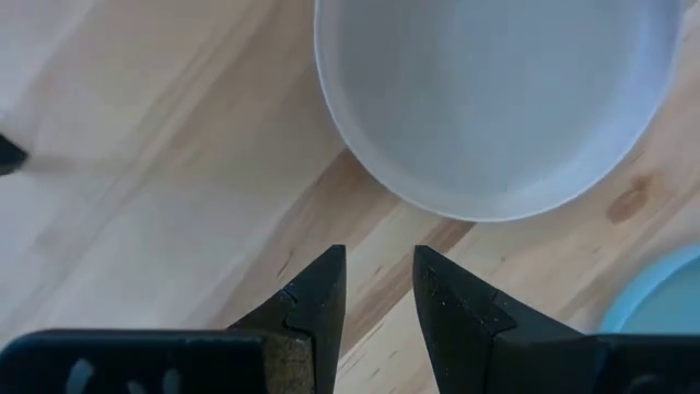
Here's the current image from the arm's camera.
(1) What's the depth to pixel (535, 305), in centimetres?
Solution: ~22.9 cm
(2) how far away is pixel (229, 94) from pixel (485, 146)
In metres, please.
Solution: ~0.143 m
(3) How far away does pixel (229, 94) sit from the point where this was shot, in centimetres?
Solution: ~18.2 cm
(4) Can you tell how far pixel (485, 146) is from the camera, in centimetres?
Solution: ~20.2 cm
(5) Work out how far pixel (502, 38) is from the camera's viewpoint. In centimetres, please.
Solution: ~19.0 cm
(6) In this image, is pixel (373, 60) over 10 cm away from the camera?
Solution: Yep
